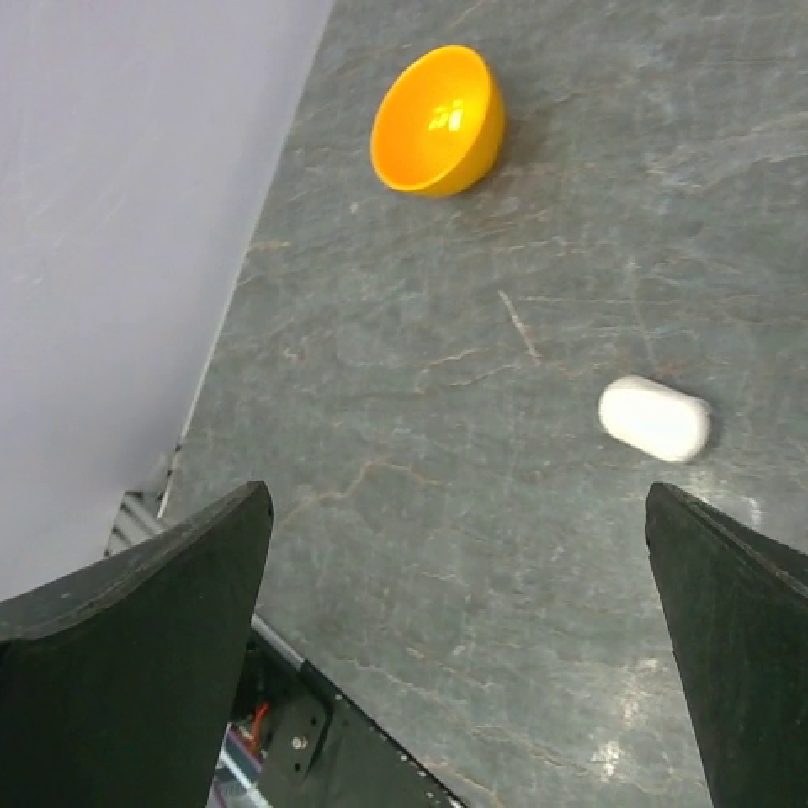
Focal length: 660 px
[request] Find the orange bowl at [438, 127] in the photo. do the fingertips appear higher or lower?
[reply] The fingertips are lower in the photo.
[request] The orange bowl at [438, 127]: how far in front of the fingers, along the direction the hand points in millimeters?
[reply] Estimated 424 mm.
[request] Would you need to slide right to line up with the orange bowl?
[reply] No.
